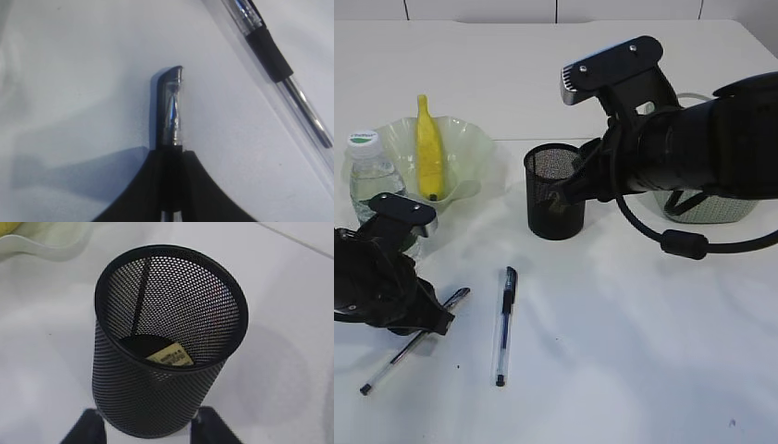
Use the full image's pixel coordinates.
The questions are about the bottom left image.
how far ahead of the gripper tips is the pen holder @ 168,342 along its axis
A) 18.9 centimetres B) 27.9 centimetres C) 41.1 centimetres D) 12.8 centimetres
A) 18.9 centimetres
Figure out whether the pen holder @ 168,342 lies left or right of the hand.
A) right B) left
A) right
